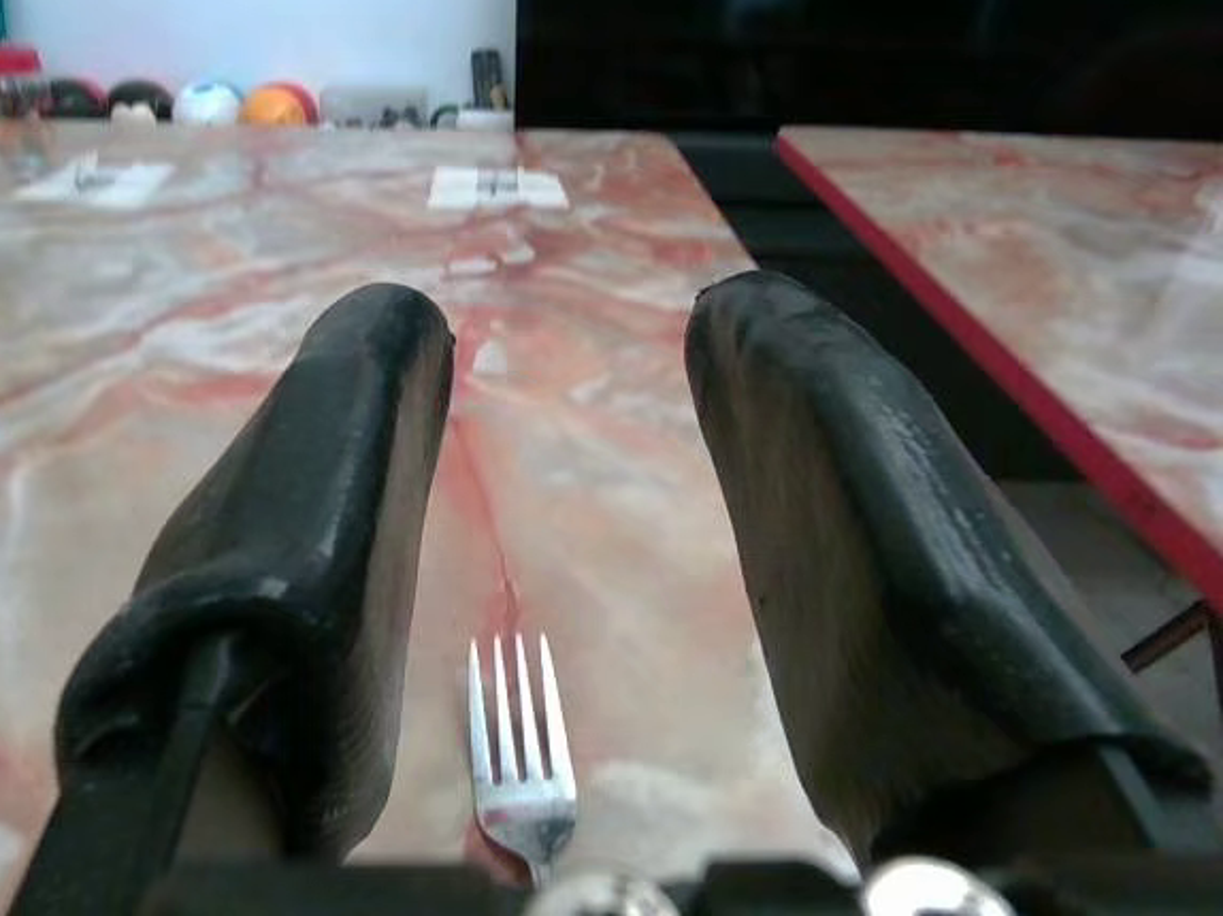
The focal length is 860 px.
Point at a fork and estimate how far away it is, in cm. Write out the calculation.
Position in the image: (525, 810)
Endpoints: (471, 765), (568, 756)
Apparent size = √((568 - 471)² + (765 - 756)²) = 97 px
True size ≈ 2.4 cm
Depth = focal length · true size / apparent size = 860 · 2.4 / 97 = 21.3 cm
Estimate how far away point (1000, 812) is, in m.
0.066
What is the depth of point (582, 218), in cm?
59.3
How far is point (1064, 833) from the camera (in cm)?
6.4
